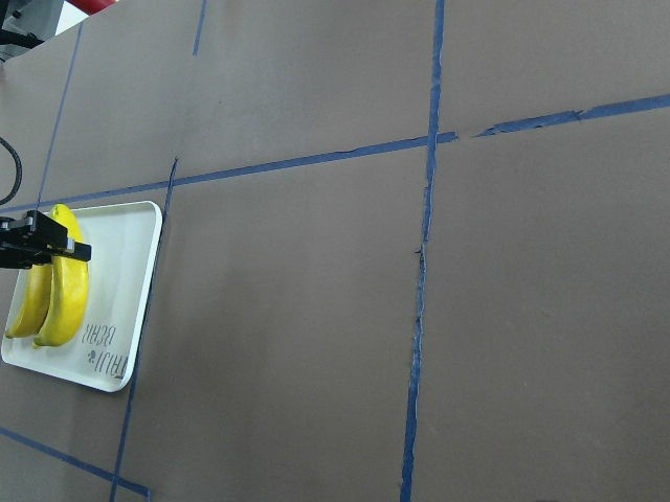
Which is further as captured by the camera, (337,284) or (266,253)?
(266,253)

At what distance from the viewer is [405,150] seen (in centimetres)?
48.4

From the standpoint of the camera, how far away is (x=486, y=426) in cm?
38.2

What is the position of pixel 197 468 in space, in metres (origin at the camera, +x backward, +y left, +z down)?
(-0.541, 0.155, 0.245)

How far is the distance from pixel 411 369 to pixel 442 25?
0.34m

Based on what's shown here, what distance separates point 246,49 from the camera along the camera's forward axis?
2.193 ft

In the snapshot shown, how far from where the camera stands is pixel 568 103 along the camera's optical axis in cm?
40.4

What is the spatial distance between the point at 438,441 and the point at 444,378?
5.2 centimetres

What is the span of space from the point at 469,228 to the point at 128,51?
734mm

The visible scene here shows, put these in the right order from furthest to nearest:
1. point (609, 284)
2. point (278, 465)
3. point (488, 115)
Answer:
point (278, 465) → point (488, 115) → point (609, 284)

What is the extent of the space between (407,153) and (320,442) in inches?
11.57

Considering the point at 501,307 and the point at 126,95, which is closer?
the point at 501,307

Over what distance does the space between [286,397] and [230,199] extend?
0.26 metres

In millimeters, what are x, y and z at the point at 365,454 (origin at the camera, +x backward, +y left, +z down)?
(-433, -26, 184)

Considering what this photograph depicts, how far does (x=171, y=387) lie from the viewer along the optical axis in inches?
23.49

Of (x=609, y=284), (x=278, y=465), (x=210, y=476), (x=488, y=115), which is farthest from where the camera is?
(x=210, y=476)

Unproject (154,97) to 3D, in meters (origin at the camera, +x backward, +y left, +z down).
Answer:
(-0.776, 0.292, -0.243)

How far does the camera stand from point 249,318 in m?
0.55

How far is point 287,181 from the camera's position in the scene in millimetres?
566

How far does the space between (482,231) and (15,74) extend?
1233mm

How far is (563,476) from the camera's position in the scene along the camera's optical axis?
13.58 inches

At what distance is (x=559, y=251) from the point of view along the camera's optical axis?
38.2 centimetres

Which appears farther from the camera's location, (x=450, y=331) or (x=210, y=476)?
(x=210, y=476)
